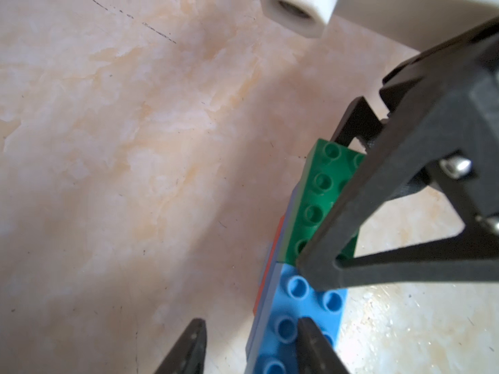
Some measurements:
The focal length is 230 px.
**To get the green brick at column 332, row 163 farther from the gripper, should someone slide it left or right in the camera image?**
right

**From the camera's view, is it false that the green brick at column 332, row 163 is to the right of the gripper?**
no

